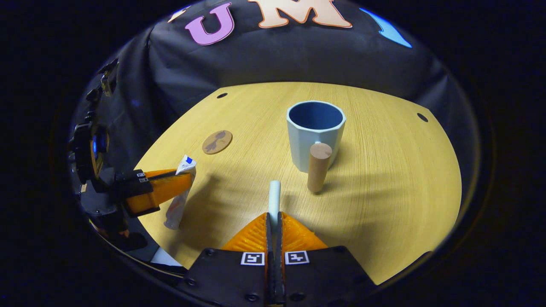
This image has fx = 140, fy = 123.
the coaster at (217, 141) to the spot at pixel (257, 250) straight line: 12 in
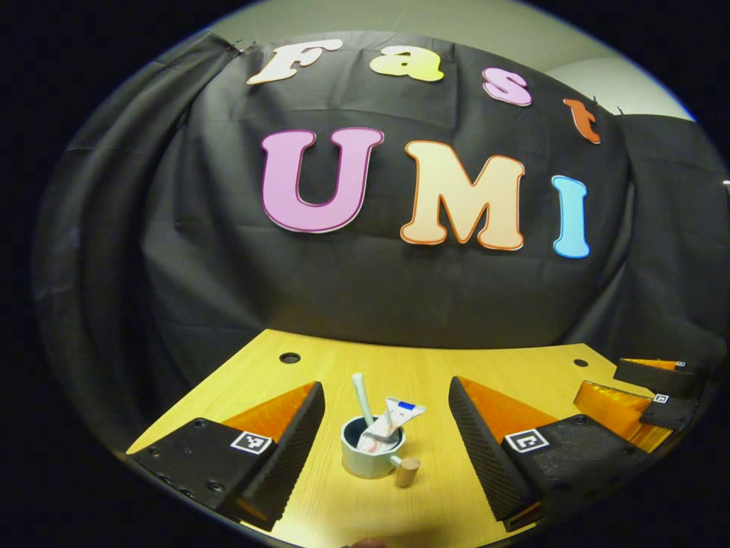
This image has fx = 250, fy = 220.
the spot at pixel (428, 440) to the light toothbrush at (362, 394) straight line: 7 in
